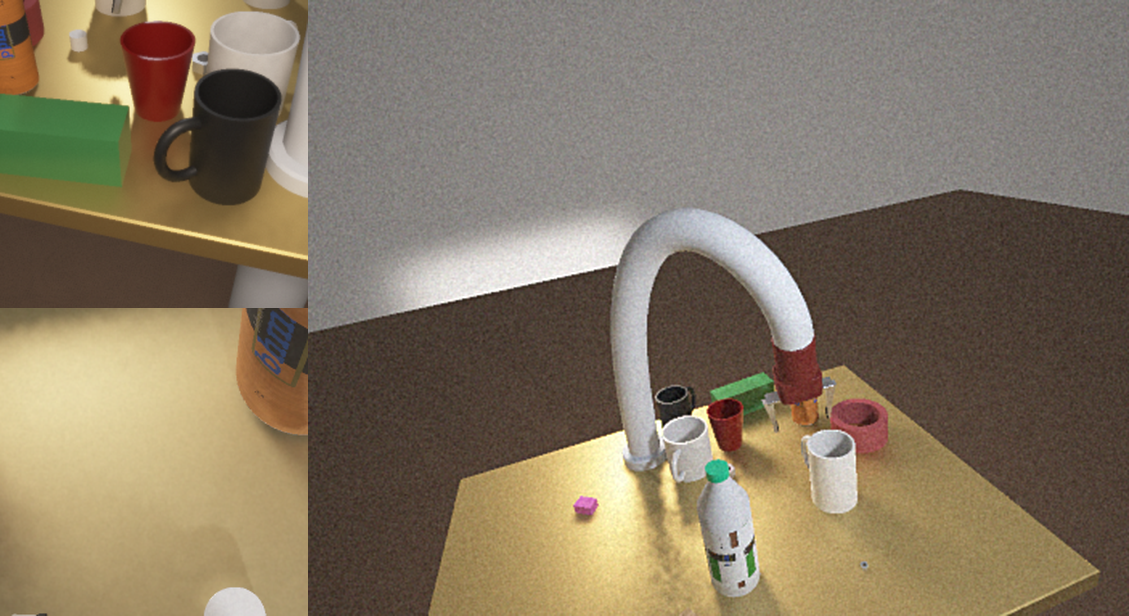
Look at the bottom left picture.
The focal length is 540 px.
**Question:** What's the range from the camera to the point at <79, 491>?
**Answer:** about 21.1 cm

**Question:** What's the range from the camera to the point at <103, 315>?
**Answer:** about 22.8 cm

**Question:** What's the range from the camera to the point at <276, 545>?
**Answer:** about 19.8 cm

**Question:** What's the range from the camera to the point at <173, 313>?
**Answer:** about 22.5 cm

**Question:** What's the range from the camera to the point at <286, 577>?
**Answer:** about 19.5 cm

